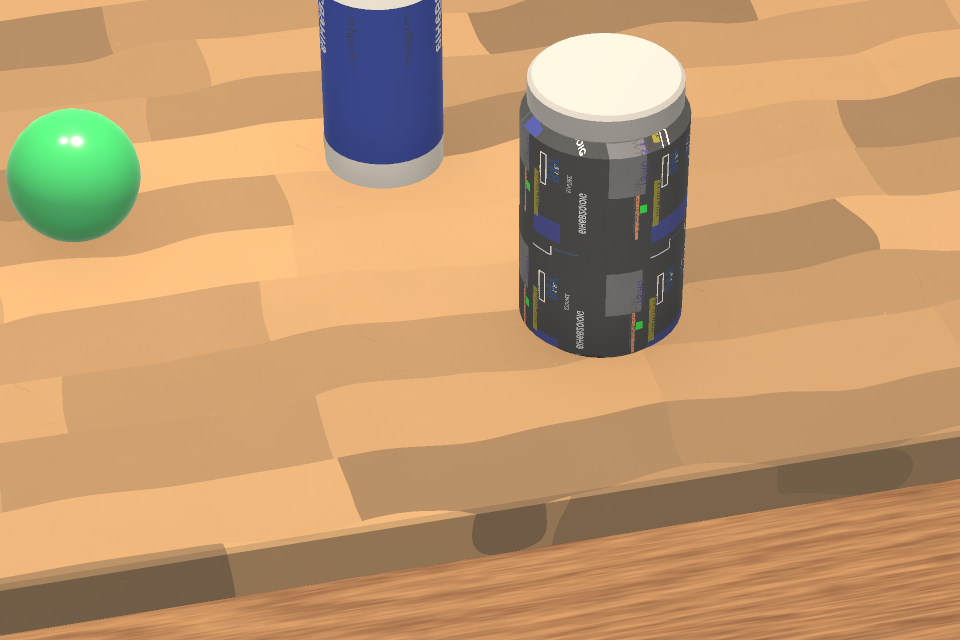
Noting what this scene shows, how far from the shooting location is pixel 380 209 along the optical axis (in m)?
1.46

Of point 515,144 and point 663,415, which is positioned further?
point 515,144

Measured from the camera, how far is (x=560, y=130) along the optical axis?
129.3cm

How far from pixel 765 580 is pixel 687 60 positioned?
1.08 metres

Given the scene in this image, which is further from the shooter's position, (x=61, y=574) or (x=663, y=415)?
(x=663, y=415)

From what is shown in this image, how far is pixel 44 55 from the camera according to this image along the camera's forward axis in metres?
1.58

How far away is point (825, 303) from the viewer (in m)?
1.40

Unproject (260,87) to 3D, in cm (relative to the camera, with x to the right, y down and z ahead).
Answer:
(-11.7, -12.4, 155.1)

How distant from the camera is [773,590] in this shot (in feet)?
8.43

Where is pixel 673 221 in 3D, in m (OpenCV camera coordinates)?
(0.089, -0.045, 1.331)

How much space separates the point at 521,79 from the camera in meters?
1.56

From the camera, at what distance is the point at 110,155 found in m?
1.41

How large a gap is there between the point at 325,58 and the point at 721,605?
1.21 m

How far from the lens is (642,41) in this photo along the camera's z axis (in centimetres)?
132.9

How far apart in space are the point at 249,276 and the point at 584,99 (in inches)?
8.57

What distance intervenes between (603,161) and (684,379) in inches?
4.88

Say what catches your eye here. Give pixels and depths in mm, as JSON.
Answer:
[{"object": "jar", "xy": [603, 194], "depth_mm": 1302}]
